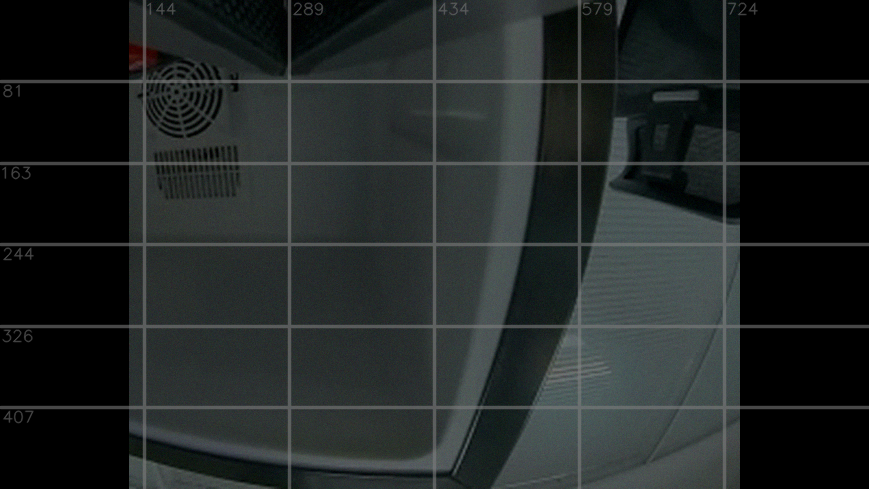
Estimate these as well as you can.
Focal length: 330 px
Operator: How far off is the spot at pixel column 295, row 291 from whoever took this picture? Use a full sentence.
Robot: The spot at pixel column 295, row 291 lies at roughly 19.6 centimeters from the camera.
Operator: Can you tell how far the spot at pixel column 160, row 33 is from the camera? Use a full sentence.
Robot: The depth of the spot at pixel column 160, row 33 is 5.3 centimeters.
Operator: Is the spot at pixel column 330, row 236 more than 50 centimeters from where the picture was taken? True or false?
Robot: false
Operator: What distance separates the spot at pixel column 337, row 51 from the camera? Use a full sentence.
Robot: Along the camera's viewing axis, the spot at pixel column 337, row 51 is 8.5 centimeters out.
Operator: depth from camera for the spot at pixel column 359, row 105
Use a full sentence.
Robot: The spot at pixel column 359, row 105 has a depth from the camera of 25.6 centimeters.
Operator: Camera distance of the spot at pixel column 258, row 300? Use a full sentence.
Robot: The distance from the camera to the spot at pixel column 258, row 300 comes out to 18.0 centimeters.
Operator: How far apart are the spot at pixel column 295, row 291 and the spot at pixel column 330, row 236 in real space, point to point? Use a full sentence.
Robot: The 3D distance between the spot at pixel column 295, row 291 and the spot at pixel column 330, row 236 comes to 9.3 centimeters.
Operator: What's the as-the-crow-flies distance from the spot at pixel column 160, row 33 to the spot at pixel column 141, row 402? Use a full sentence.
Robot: From the spot at pixel column 160, row 33 to the spot at pixel column 141, row 402 it is 14.8 centimeters.
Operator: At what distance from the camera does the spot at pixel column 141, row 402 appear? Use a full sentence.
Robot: Along the camera's viewing axis, the spot at pixel column 141, row 402 is 9.6 centimeters out.
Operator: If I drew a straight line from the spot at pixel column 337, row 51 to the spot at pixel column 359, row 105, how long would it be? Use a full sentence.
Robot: The 3D distance between the spot at pixel column 337, row 51 and the spot at pixel column 359, row 105 comes to 18.4 centimeters.
